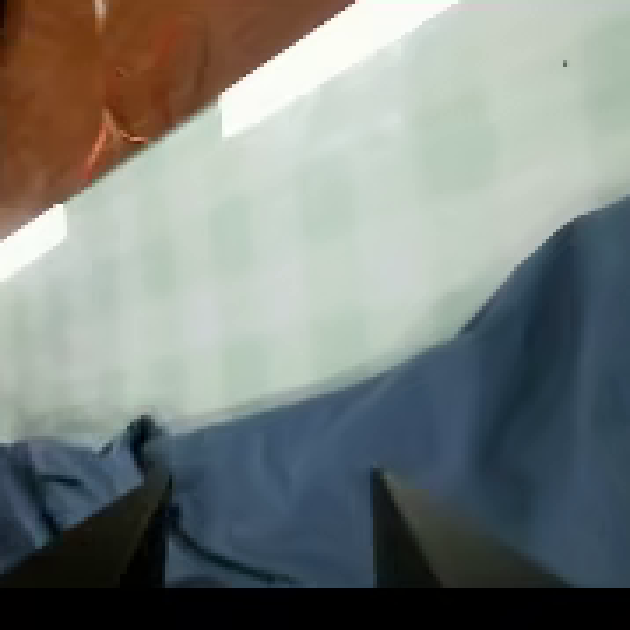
| estimated depth of pixel (244, 557) (cm) | 40.4 |
| pixel (297, 466) or pixel (146, 272) in front | pixel (297, 466) |
| pixel (265, 110) distance from lens (cm) | 40.7 |
| pixel (244, 557) to pixel (441, 357) straight line (cm) | 15.8 |
| pixel (381, 110) camera distance (cm) | 35.0 |
